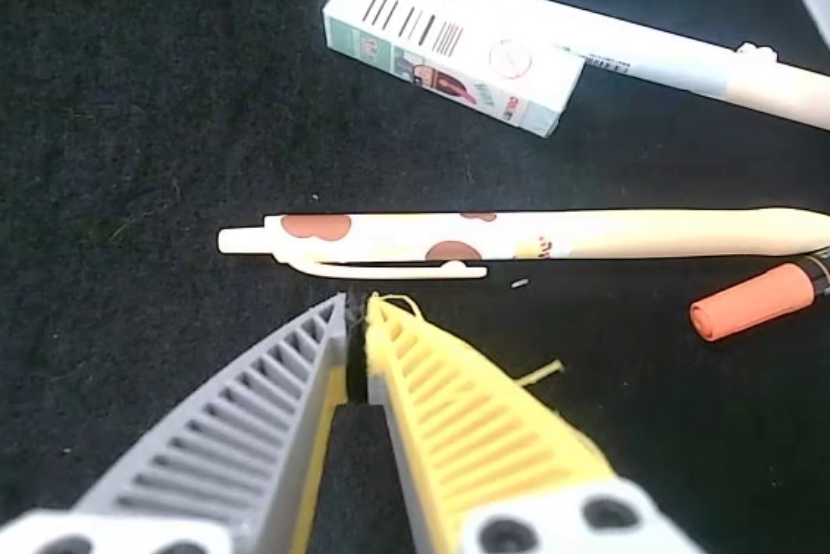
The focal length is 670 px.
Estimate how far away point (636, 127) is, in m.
0.172
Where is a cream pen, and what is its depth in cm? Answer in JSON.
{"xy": [560, 232], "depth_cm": 15.5}
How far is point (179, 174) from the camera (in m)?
0.165
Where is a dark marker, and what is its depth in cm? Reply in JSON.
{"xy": [795, 285], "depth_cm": 15.6}
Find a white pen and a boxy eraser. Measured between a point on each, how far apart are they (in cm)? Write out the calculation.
White pen: pixel (663, 55), depth ~ 16.9 cm
Boxy eraser: pixel (453, 49), depth ~ 16.1 cm
Difference across the image ~ 5.3 cm
Depth difference = 16.9 - 16.1 = 0.8 cm
Total distance = sqrt(difference across the image**2 + depth difference**2) = sqrt(5.3**2 + 0.8**2) = 5.4 cm
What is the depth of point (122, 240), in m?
0.160
